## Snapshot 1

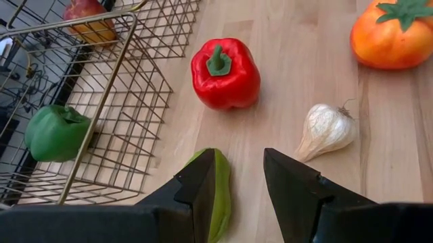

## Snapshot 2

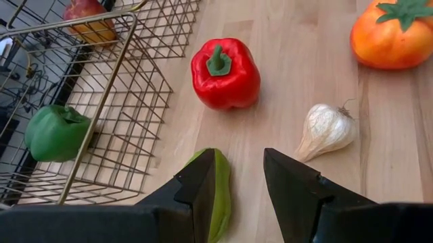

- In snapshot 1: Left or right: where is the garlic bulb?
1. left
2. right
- 2
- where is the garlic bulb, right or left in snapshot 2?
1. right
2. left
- 1
